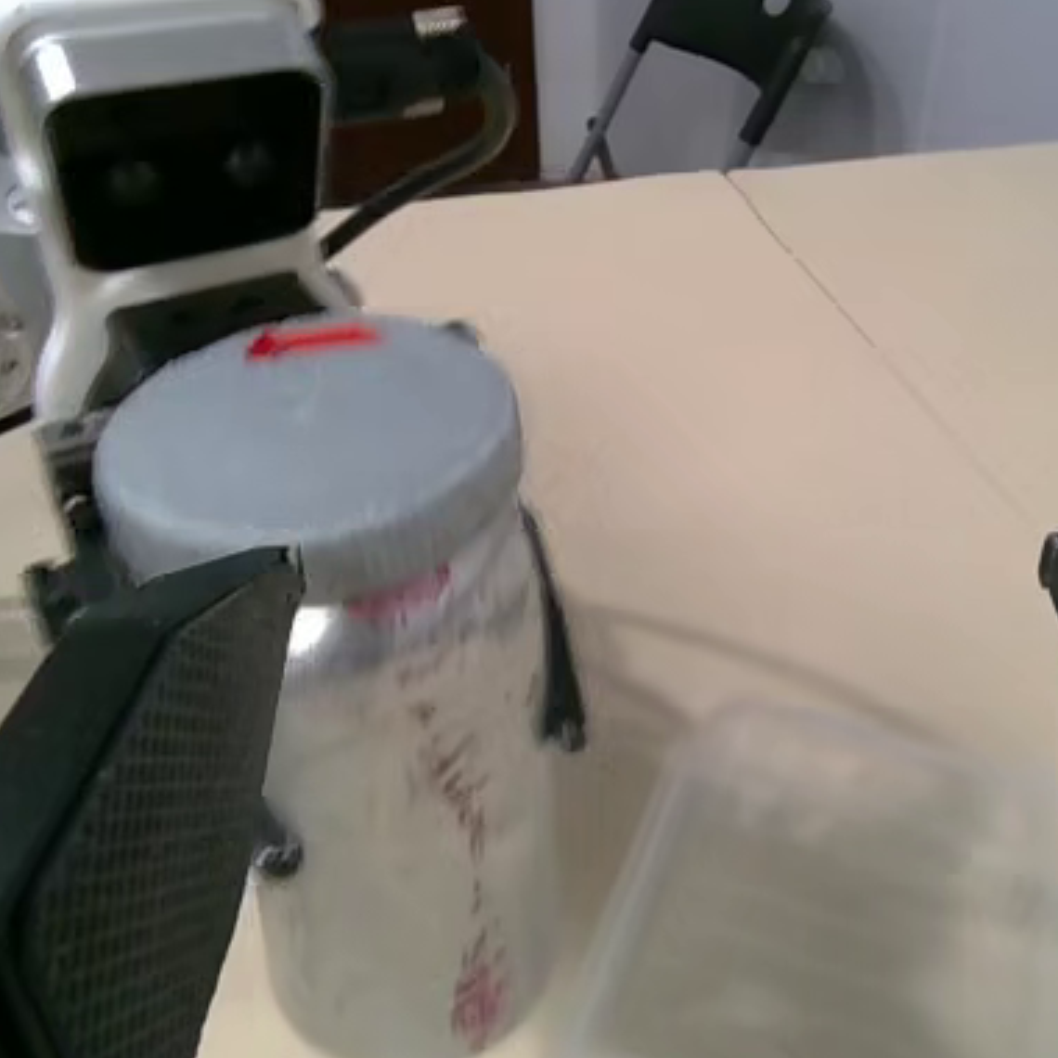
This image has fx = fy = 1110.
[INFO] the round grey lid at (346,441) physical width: 2.0 in
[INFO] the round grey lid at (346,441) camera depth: 5.4 in
